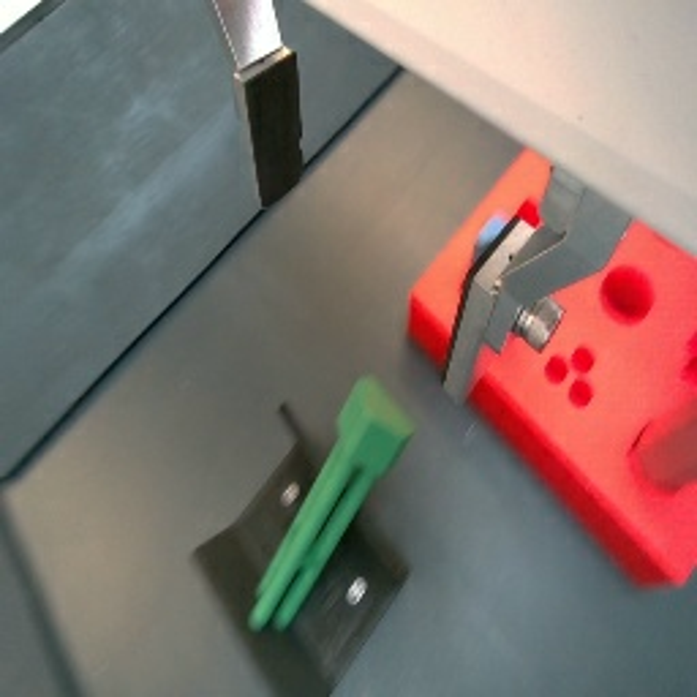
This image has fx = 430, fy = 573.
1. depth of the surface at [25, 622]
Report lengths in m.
0.332 m
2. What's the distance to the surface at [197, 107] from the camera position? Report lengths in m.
0.406 m
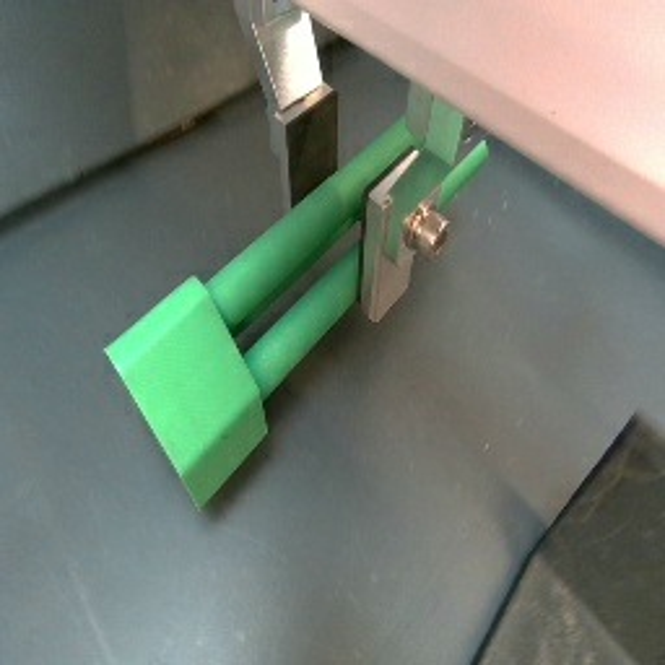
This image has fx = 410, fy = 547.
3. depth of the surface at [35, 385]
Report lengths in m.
0.141 m
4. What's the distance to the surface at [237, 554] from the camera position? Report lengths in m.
0.120 m
